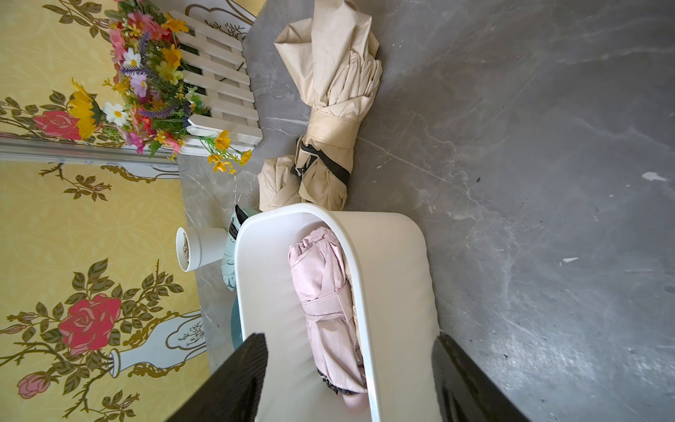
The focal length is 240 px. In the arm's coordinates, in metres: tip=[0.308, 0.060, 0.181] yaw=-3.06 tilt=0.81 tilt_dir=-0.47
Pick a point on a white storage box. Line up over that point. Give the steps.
White storage box: at (383, 243)
Spot straight below the gripper: (469, 258)
Gap right in the image ≈ -0.035 m
Gap up in the image ≈ 0.023 m
Image right, in the arm's axes = (cos(yaw), sin(yaw)) = (cos(-3.06), sin(-3.06)) = (-0.997, -0.082)
Image up, in the arm's axes = (-sin(yaw), cos(yaw)) = (0.082, -0.997)
Move = gap right × image right + gap up × image up = -0.035 × (-0.997, -0.082) + 0.023 × (0.082, -0.997) = (0.037, -0.020) m
Target = tip + move = (0.308, 0.060) + (0.037, -0.020) = (0.345, 0.040) m
Length of the move = √(0.037² + (-0.020)²) = 0.042 m
Lined up before moving (within 0.02 m)? 0.042 ≥ 0.02, so no
